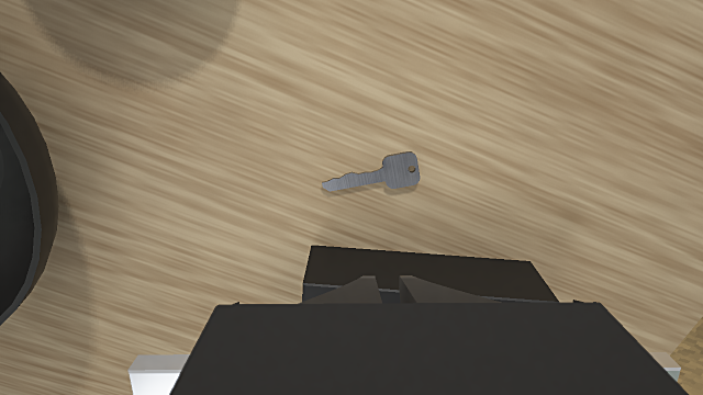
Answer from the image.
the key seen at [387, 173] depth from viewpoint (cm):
23.4
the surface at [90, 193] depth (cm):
24.4
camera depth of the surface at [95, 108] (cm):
22.7
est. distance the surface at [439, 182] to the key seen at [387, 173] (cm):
2.9
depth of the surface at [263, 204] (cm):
24.5
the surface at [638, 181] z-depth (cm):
23.6
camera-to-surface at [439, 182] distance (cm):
23.8
